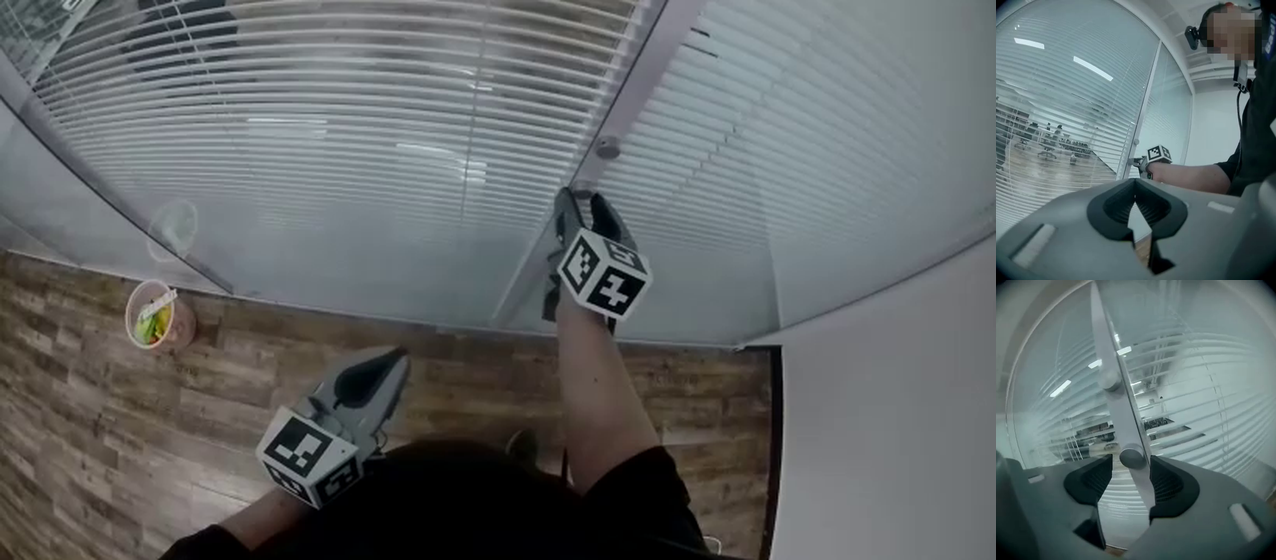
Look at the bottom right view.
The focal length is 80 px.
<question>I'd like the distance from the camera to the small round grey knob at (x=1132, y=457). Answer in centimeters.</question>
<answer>~9.7 centimeters</answer>
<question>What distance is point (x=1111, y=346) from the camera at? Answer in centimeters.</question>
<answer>~10.0 centimeters</answer>
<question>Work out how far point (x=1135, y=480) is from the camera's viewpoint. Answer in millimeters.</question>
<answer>~115 millimeters</answer>
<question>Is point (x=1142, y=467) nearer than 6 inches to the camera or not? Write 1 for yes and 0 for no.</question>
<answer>1</answer>
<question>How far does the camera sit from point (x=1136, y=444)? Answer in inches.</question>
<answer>~4.2 inches</answer>
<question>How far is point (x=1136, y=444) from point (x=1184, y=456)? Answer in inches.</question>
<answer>~4.0 inches</answer>
